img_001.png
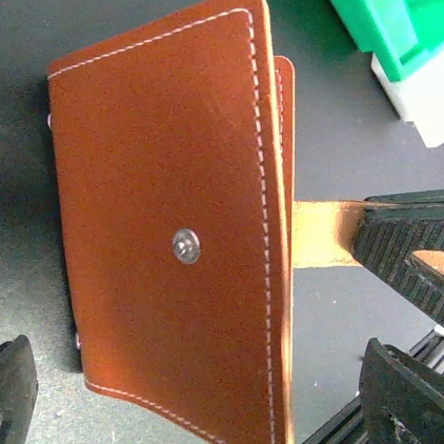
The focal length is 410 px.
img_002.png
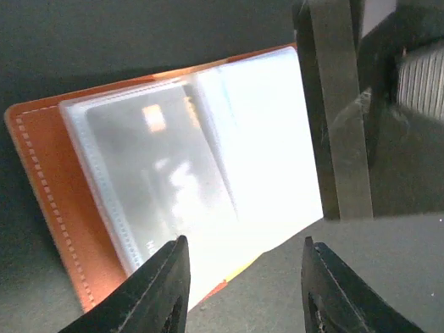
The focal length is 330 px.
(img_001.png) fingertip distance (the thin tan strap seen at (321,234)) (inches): 2.1
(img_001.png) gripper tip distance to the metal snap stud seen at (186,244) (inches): 1.1
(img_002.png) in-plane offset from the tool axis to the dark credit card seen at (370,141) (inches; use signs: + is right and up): (1.7, 0.8)
